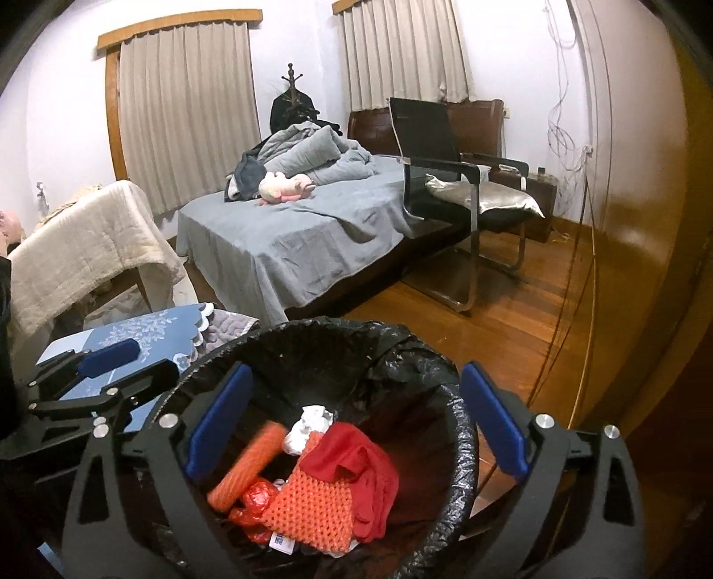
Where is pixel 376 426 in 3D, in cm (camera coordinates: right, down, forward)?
(2.2, 15.3, 28.3)

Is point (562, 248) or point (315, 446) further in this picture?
point (562, 248)

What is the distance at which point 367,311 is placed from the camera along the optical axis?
120.2 cm

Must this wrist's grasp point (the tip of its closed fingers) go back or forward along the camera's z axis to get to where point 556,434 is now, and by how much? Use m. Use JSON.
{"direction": "back", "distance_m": 0.068}

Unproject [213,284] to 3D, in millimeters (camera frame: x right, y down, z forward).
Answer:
(-875, -47, 1501)

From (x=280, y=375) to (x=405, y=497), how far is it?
0.226 metres

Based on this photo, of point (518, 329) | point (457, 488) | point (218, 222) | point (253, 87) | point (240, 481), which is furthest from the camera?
point (253, 87)

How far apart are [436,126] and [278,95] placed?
89.43 inches

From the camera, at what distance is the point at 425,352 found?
255mm

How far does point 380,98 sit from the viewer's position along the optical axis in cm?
226.0

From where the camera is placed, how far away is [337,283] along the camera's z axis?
108.5 centimetres

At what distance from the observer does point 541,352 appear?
0.862m

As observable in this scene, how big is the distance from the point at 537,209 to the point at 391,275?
0.765 metres

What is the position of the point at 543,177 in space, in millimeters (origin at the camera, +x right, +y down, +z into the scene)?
(1396, -856, 1565)

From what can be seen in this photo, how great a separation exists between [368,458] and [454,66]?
8.538ft

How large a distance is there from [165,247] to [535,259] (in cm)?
186.9

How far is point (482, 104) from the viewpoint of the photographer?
1650mm

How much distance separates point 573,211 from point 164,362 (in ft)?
7.786

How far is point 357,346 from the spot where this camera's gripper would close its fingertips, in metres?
0.183

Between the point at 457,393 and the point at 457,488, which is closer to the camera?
the point at 457,488

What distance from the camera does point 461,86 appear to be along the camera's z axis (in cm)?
167.7

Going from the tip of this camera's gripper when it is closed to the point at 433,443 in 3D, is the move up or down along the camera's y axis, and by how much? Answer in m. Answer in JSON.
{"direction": "down", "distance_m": 0.092}

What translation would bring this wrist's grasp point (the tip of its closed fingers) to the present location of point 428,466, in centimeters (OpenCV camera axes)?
(5.8, 11.0, 6.0)

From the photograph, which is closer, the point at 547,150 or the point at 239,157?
the point at 547,150

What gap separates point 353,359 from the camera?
1.039 ft

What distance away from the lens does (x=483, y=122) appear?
1.714 metres

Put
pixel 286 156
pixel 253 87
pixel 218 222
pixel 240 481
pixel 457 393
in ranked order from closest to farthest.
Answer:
pixel 457 393, pixel 240 481, pixel 218 222, pixel 286 156, pixel 253 87
